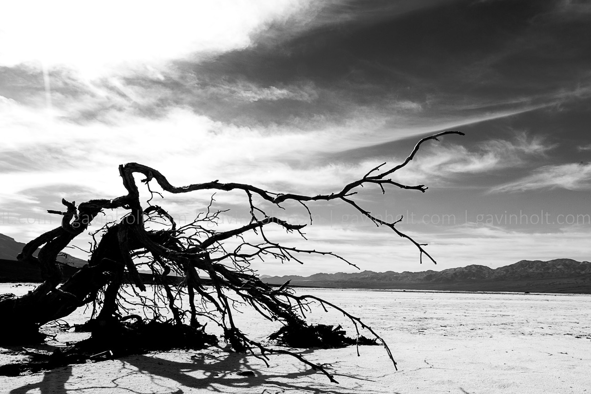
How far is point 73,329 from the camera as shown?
785 cm

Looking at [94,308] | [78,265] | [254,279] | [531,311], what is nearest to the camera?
[254,279]

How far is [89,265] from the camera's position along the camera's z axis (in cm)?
630

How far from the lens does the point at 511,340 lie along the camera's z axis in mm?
6798

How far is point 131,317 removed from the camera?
623cm

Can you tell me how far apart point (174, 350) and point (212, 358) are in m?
0.76

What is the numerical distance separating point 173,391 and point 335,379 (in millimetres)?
1536

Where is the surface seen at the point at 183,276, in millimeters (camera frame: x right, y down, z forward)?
(-1442, 1060, 5564)

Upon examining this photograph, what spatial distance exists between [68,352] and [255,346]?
2330 millimetres

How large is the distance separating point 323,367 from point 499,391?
6.22 ft

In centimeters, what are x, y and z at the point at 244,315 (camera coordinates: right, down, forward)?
(-132, 317, 1108)

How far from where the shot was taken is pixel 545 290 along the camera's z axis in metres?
59.8

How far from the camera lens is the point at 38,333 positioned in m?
6.26

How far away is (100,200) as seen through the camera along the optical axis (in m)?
6.40

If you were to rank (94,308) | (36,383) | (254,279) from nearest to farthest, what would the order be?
(36,383)
(254,279)
(94,308)

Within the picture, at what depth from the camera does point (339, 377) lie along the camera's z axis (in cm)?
419

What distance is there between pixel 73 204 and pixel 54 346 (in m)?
1.95

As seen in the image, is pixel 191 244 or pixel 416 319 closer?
pixel 191 244

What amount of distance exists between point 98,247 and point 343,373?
4044 mm

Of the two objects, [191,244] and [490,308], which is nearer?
[191,244]

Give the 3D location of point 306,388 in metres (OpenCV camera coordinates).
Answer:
(0.11, 1.77, 3.78)

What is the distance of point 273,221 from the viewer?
5.73 meters

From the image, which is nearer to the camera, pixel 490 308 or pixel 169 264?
pixel 169 264
